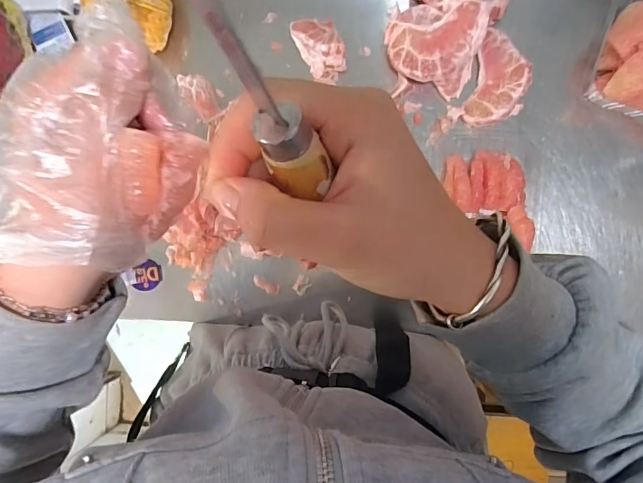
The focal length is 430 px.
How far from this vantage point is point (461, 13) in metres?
0.458

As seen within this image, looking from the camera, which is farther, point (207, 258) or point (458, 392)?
point (207, 258)

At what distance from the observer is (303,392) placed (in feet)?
0.898

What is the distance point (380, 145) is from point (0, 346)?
19.0 centimetres

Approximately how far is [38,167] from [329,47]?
0.390 m

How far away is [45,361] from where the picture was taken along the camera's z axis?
0.729 ft

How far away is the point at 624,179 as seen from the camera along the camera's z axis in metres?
0.494

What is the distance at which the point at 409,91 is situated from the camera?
51.1 centimetres

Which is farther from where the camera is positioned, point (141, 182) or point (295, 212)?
point (141, 182)

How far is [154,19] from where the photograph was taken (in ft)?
1.648

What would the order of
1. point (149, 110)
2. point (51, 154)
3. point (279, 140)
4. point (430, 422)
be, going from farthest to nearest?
point (430, 422) → point (149, 110) → point (51, 154) → point (279, 140)

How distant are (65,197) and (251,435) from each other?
116 mm

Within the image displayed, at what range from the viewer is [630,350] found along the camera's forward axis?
23.3 cm

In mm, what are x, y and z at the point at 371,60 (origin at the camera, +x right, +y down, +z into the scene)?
(62, -211, 518)

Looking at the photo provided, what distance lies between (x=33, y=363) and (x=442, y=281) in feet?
0.660

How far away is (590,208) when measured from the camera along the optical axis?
1.611ft

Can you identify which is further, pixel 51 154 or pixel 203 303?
pixel 203 303

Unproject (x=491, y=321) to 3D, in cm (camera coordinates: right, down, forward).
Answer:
(8.1, 3.8, 19.4)

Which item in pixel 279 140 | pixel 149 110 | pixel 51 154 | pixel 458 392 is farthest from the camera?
pixel 458 392

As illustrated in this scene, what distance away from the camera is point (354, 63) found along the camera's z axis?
20.56 inches

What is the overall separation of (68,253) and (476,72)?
0.471 m

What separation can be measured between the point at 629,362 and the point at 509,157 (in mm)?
297

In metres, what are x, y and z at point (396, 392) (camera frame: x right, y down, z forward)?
(0.061, 0.123, 0.333)
